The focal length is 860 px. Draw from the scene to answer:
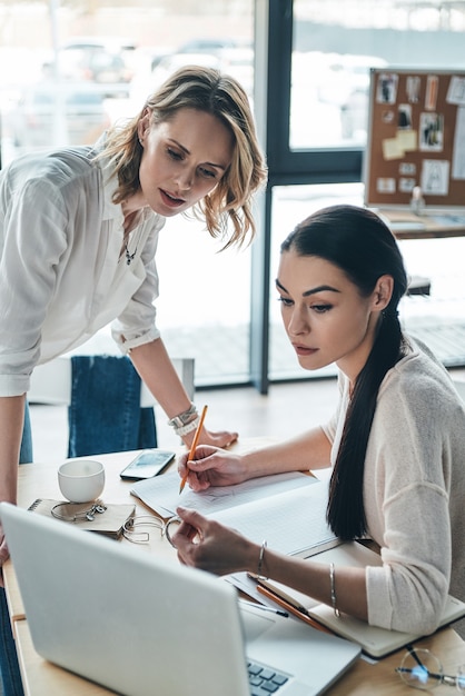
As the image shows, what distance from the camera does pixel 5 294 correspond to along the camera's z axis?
1.46 metres

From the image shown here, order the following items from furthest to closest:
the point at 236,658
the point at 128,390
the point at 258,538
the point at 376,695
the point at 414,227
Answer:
the point at 414,227 > the point at 128,390 > the point at 258,538 > the point at 376,695 > the point at 236,658

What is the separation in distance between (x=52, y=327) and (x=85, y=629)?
0.85 m

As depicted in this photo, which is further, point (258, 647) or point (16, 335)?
point (16, 335)

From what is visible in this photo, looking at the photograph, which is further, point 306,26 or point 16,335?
point 306,26

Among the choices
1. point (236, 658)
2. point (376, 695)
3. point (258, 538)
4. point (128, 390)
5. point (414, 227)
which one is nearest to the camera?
point (236, 658)

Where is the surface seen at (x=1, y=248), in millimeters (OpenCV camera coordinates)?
(-438, -189, 1629)

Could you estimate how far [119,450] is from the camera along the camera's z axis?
204 cm

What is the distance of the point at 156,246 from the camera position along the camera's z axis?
1.87 m

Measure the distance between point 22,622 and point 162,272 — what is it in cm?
274

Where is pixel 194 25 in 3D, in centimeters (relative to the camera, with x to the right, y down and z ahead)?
(-16, -131, 348)

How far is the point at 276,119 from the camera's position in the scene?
11.8ft

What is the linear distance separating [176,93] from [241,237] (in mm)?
371

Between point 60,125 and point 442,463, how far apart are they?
2.70 metres

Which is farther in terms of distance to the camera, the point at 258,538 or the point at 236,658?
the point at 258,538

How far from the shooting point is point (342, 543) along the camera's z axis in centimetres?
133

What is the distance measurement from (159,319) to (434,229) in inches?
51.9

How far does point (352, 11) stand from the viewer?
141 inches

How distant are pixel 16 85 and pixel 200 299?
1.22m

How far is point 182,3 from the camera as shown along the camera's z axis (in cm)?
344

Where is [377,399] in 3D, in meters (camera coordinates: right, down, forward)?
(0.22, 0.08, 1.28)

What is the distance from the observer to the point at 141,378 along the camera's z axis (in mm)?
1924

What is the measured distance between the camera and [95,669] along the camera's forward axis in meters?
1.04
